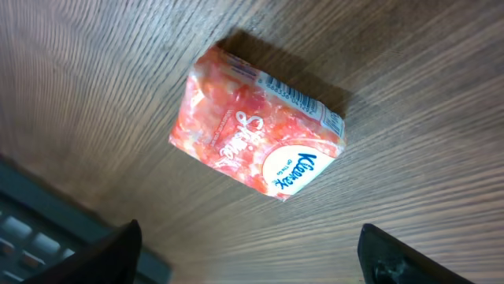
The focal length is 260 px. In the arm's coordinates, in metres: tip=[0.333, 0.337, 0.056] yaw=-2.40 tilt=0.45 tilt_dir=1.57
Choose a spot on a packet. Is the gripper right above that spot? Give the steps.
Packet: pixel (261, 132)
Spot straight below the gripper: (276, 158)
Error right in the picture ≈ -0.008 m
Error up in the picture ≈ 0.013 m
Picture right, in the arm's axes = (cos(yaw), sin(yaw)) = (cos(-2.40), sin(-2.40)) = (-0.737, -0.675)
Picture up, in the arm's axes = (-sin(yaw), cos(yaw)) = (0.675, -0.737)
Move = error right × picture right + error up × picture up = -0.008 × (-0.737, -0.675) + 0.013 × (0.675, -0.737) = (0.015, -0.004) m
New position = tip + move = (0.333, 0.337) + (0.015, -0.004) = (0.348, 0.333) m
Length of the move = √(0.015² + (-0.004)²) = 0.016 m
Lined up (within 0.02 m)? 0.016 < 0.02, so yes
